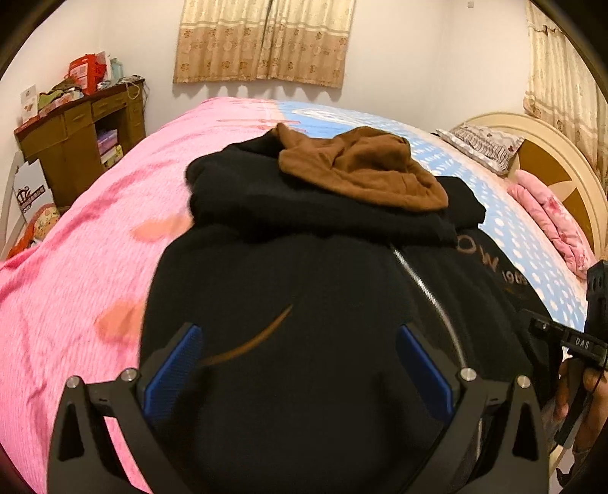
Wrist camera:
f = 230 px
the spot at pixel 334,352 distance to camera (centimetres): 13.5
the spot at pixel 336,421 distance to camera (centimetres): 10.4
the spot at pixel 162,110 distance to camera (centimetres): 151.7
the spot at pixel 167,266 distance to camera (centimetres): 17.5
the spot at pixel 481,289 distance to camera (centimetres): 19.3
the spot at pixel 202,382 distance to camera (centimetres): 11.4
